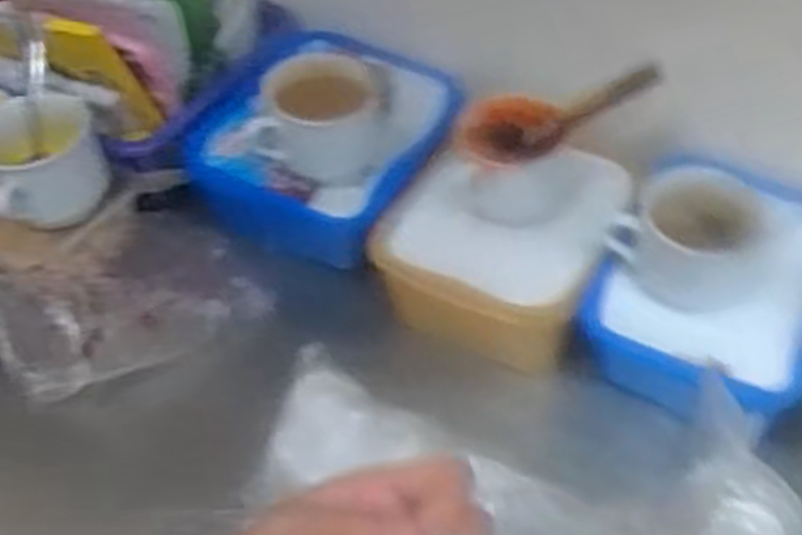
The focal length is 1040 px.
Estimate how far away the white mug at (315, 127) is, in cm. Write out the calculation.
Opposite edges: (321, 52), (321, 185)
True span ≈ 10.5 cm
Span in the image = 185 − 52 = 133 px
Distance = focal length × true span ÷ span in the image = 1040 × 10.5 ÷ 133 = 82.1 cm
